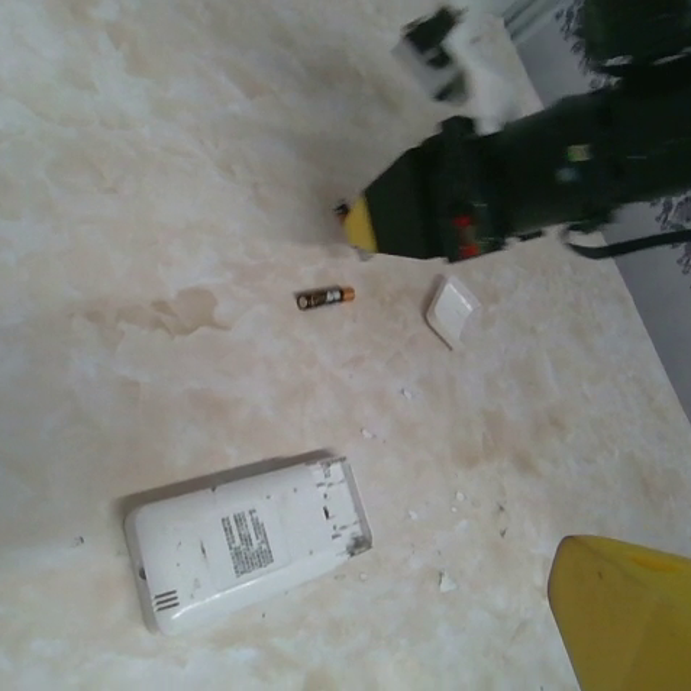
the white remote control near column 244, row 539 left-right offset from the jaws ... left 0.010m
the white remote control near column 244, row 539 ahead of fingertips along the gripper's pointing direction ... 0.120m
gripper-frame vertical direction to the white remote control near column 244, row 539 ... down
